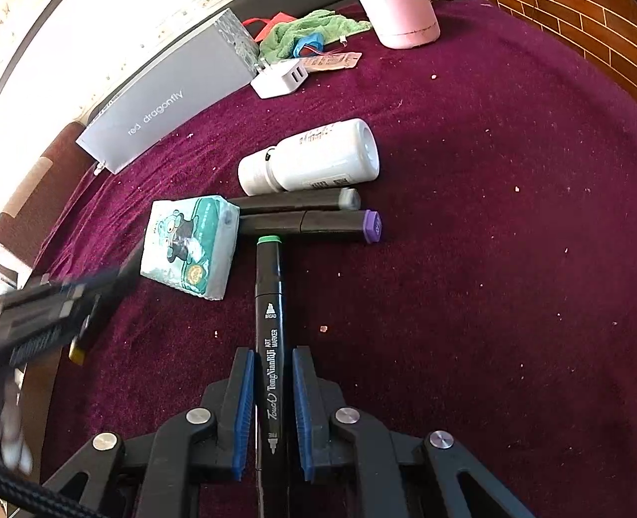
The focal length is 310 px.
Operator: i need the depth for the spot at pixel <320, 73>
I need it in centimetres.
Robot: roughly 27.1 centimetres
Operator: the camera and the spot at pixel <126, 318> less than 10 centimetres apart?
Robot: no
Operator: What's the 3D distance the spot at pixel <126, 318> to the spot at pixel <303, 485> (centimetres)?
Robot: roughly 17.6 centimetres
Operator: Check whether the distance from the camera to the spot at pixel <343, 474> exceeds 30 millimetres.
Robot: yes
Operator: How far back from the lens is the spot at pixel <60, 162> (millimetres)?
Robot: roughly 1141 millimetres
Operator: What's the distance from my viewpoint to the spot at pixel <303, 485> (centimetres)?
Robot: roughly 9.3 centimetres
